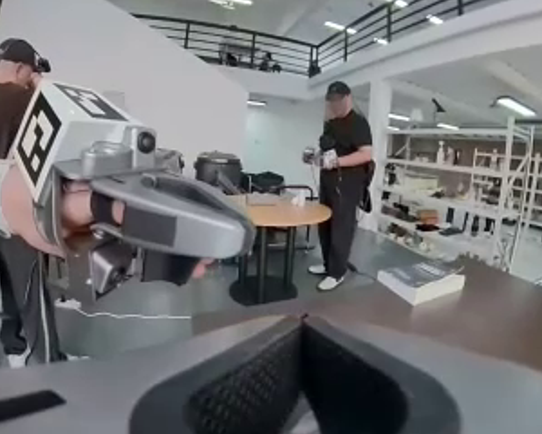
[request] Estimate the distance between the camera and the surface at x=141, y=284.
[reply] 229 centimetres.
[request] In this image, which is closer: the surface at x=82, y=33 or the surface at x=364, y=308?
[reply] That would be the surface at x=364, y=308.
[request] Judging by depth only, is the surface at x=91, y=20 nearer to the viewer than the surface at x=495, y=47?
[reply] nope
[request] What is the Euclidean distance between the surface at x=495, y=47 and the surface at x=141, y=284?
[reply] Roughly 395 centimetres in a straight line.
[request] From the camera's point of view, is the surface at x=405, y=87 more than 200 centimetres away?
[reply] yep
